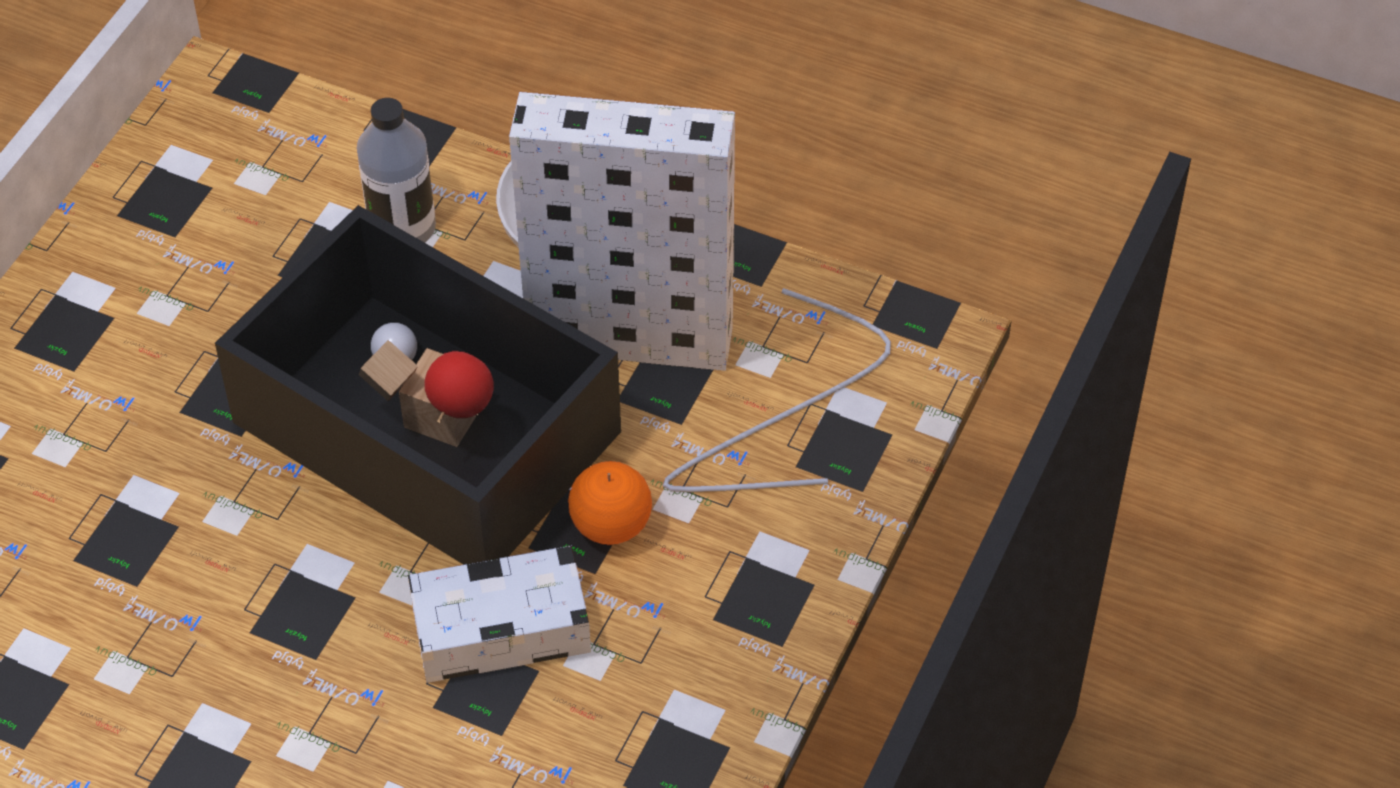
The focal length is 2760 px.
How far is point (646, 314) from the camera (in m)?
2.543
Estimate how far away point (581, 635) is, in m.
2.383
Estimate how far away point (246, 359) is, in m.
2.454
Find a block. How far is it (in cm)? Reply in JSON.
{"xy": [388, 370], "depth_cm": 248.2}
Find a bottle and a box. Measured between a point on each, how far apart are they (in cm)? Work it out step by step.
Bottle: pixel (396, 170), depth ≈ 259.5 cm
Box: pixel (499, 614), depth ≈ 237.4 cm
Difference across the image ≈ 41.5 cm
Depth difference = 259.5 − 237.4 = 22.1 cm
Total distance = √(difference across the image² + depth difference²) = √(41.5² + 22.1²) = 47.0 cm
